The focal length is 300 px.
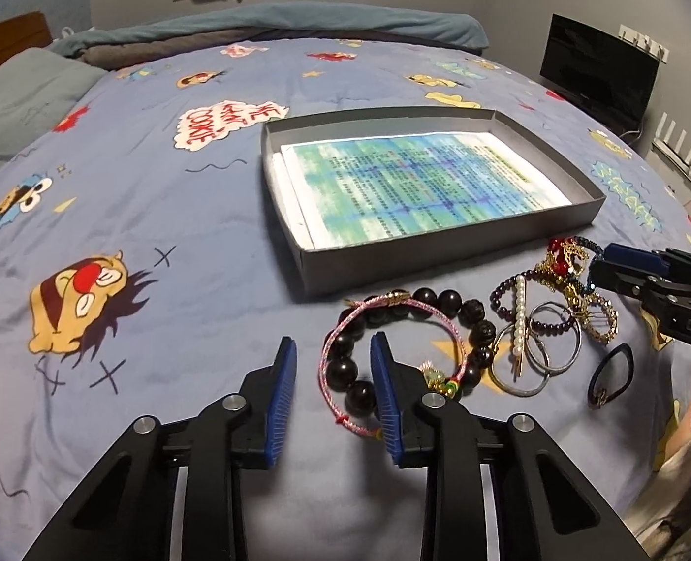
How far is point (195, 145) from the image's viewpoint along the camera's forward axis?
0.281 metres

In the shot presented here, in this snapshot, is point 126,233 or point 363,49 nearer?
point 126,233

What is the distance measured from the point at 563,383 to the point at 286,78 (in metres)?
0.583

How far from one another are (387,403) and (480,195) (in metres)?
0.223

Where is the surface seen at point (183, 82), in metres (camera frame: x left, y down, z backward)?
(0.336, -0.411, -0.466)

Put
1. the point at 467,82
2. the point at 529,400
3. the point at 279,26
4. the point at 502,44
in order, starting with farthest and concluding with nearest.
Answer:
the point at 502,44 > the point at 279,26 > the point at 467,82 > the point at 529,400

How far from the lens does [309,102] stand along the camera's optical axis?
37.1 cm

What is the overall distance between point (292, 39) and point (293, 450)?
1178mm

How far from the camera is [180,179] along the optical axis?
0.241 metres

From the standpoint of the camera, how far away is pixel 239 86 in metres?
0.429

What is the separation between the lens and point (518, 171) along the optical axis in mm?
278

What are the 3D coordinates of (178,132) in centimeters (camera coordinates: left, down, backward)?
(20.8, -18.5, -30.5)

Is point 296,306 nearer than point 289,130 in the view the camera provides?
Yes

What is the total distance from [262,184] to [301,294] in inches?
4.79

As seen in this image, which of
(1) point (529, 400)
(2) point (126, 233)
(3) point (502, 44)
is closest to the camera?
(1) point (529, 400)

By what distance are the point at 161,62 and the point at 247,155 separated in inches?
30.16

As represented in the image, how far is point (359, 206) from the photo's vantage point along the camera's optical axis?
22.4 cm

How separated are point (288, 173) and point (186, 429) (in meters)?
0.227

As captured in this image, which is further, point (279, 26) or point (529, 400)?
point (279, 26)

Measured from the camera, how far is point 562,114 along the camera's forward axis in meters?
0.517

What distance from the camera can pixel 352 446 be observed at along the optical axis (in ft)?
0.396

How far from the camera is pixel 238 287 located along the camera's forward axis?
173 millimetres

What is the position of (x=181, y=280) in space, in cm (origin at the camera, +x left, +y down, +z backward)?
(10.3, 0.0, -17.2)
